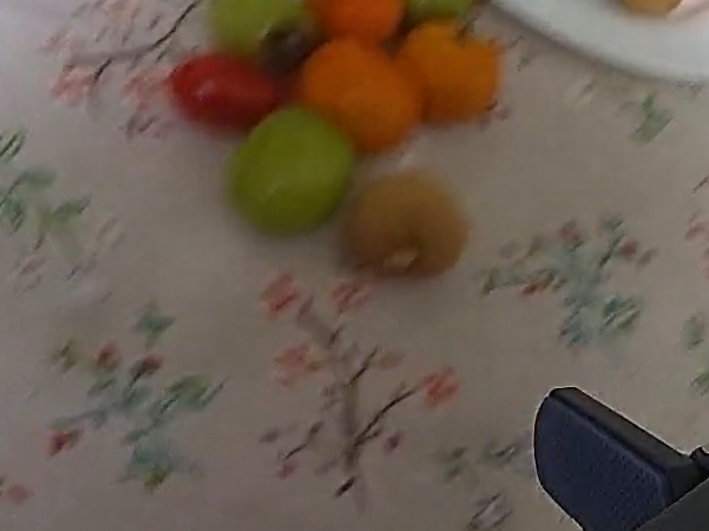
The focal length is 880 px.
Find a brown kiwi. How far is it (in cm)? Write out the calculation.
Position in the image: (406, 224)
Endpoints: (339, 224), (468, 224)
Span in pixels = 468 - 339 = 129 px
Real span ~ 3.4 cm
Distance = focal length * real span / span in pixels = 880 * 3.4 / 129 = 23.2 cm
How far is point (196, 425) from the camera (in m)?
0.201
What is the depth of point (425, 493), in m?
0.201
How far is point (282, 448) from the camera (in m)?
0.201
